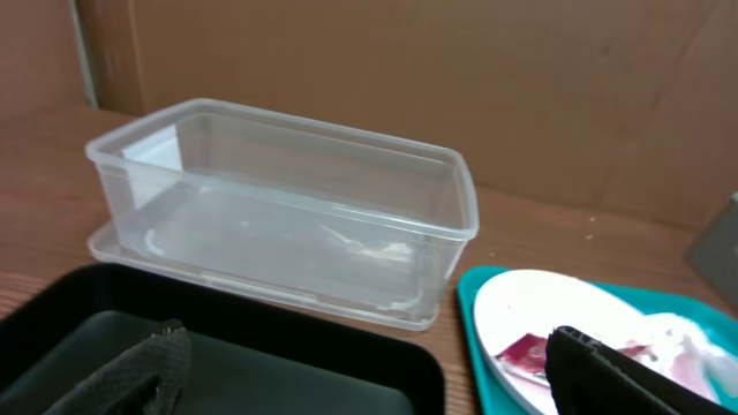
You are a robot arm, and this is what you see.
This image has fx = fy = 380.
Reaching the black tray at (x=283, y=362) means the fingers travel 6.3 cm left, 14.8 cm down and 12.4 cm forward.
